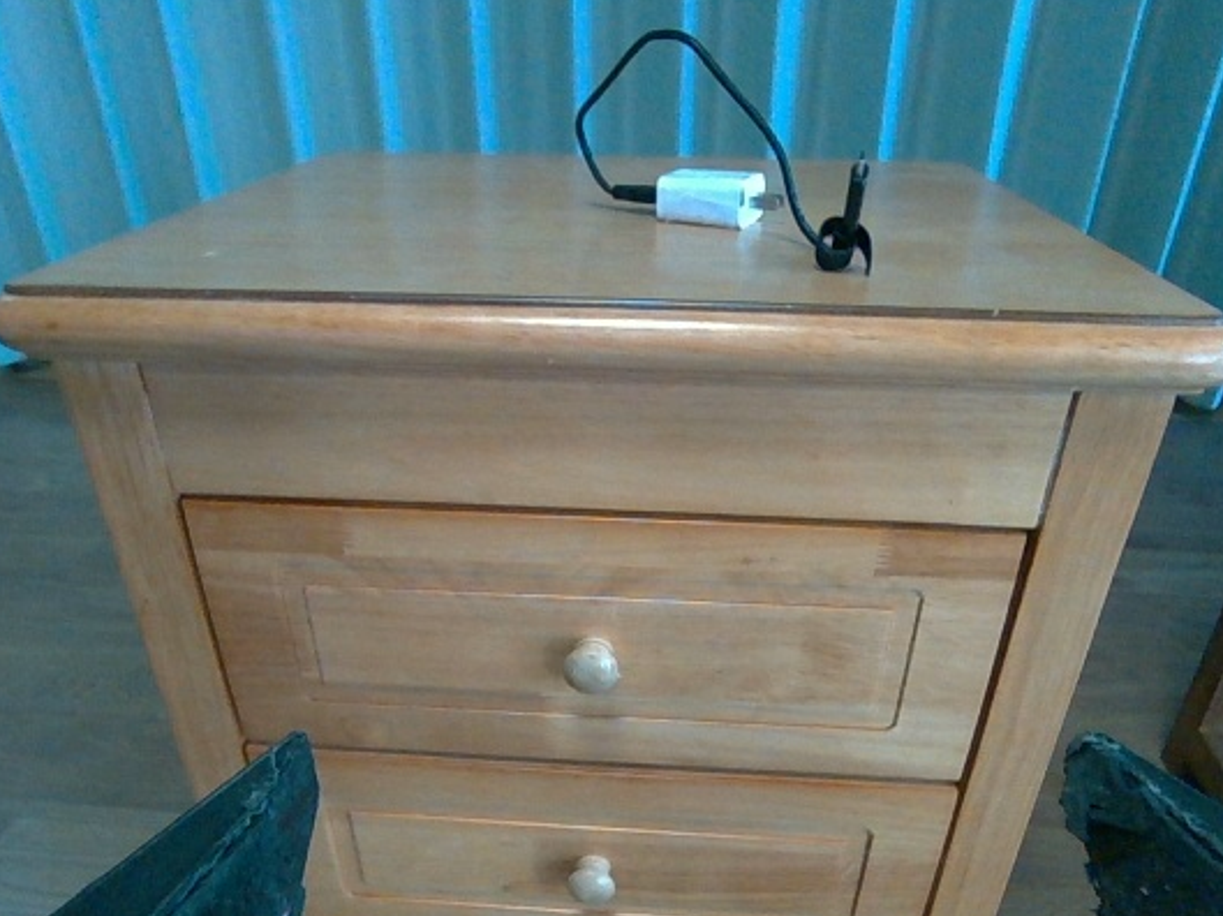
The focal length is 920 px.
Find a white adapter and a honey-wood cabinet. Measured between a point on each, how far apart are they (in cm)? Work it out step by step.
White adapter: at (710, 200), depth ≈ 45.3 cm
Honey-wood cabinet: at (116, 470), depth ≈ 39.8 cm
Gap across the image ≈ 29.9 cm
Depth gap = 45.3 − 39.8 = 5.5 cm
Total distance = √(gap across the image² + depth gap²) = √(29.9² + 5.5²) = 30.4 cm
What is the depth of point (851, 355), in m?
0.334
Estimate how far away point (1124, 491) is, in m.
0.367
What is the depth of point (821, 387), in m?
0.350
